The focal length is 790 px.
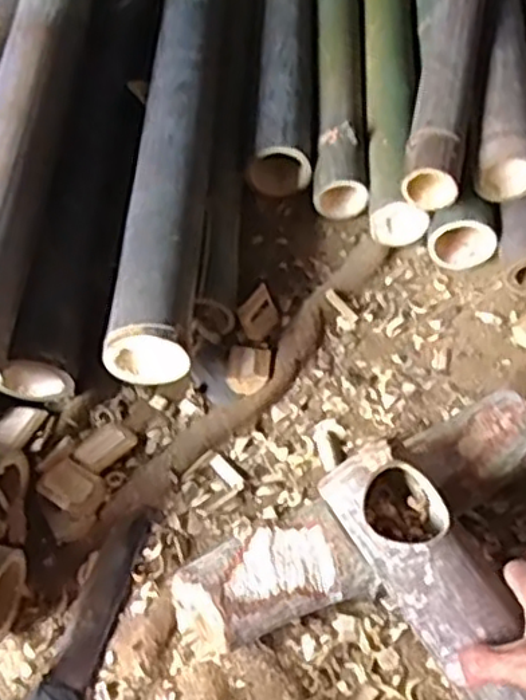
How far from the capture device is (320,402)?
29.66 inches

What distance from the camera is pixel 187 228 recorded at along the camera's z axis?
72.2 centimetres

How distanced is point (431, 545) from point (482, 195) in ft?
1.315

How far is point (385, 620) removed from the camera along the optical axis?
638 mm

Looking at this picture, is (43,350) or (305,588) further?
(43,350)

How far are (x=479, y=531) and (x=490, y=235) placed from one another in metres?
0.301

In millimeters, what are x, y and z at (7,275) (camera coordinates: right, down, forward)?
(-211, -61, 653)

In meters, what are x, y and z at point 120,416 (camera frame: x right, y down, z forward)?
(-0.133, 0.062, 0.733)

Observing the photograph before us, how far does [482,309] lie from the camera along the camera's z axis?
81.6 cm

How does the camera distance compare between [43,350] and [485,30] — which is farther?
[485,30]

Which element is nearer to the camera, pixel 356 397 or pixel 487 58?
pixel 356 397

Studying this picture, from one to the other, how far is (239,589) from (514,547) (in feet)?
0.807

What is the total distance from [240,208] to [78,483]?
13.68 inches

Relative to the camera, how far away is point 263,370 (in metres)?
0.750

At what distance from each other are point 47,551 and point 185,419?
0.172 meters

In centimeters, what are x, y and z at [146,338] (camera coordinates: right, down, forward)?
(-9.6, -0.9, 65.6)

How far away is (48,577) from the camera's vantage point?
25.66 inches

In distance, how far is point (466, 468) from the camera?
2.122 ft

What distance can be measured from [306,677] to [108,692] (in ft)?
0.507

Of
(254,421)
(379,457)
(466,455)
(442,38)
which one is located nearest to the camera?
(379,457)

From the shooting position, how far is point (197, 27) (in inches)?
34.26

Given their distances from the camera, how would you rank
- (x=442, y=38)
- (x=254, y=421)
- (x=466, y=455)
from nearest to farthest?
(x=466, y=455) → (x=254, y=421) → (x=442, y=38)

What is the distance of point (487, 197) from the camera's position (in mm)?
814
